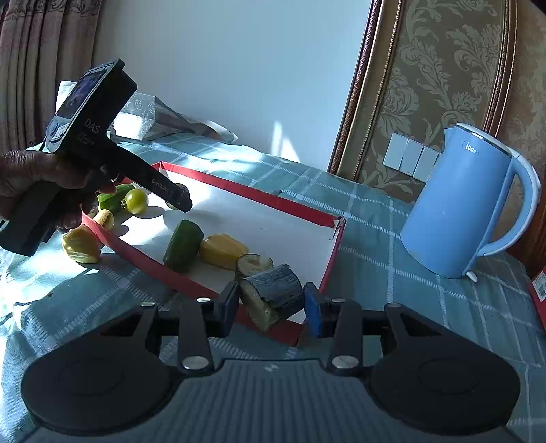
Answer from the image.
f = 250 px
Prompt: what is distance between the kettle near <457, 204> and the point at <323, 216>
Tell me briefly.
Response: Around 21.2 cm.

Prompt: distance between the table near <392, 273> and the shallow box near <239, 191>? Tell me briefly.
Response: Just about 25.3 cm.

Prompt: Could you estimate how far the pepper near <224, 250> is from the camera? Tell me briefly.
Response: About 26.5 cm from the camera.

Prompt: Say the depth of the kettle near <457, 204>. Tell me briefly.
Response: Roughly 30.7 cm from the viewpoint.

Prompt: The point at <297, 84> farther than the point at <305, 298> by? Answer in a sentence.
Response: My estimate is 52.3 cm.

